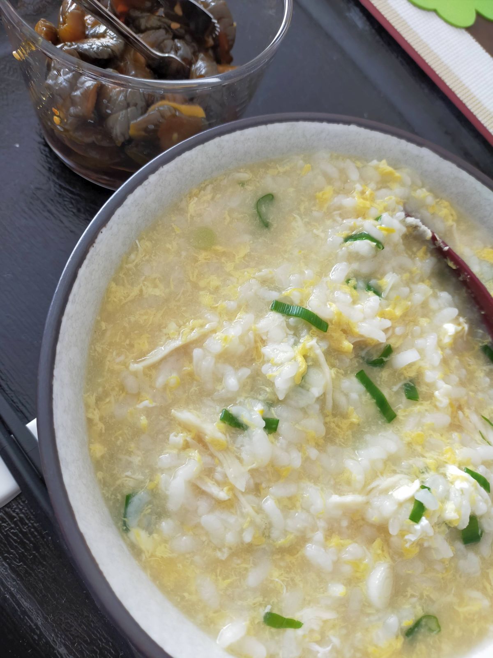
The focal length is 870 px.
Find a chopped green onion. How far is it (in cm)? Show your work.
Pixel: (299, 314)
Edge pixels: (272, 302), (328, 325)
Span in pixels = √((328 - 272)² + (325 - 302)²) = 61 px
Physical span ≈ 1.8 cm
Distance from the camera = focal length × physical span / span in pixels = 870 × 1.8 / 61 = 25.7 cm
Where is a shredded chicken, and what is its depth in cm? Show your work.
Pixel: (171, 347)
Edge pixels: (129, 369), (216, 322)
Span in pixels = √((216 - 129)² + (369 - 322)²) = 99 px
Physical span ≈ 2.9 cm
Distance from the camera = focal length × physical span / span in pixels = 870 × 2.9 / 99 = 25.5 cm
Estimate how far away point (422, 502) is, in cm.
24.3
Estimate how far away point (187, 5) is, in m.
0.297
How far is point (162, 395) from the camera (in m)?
0.253
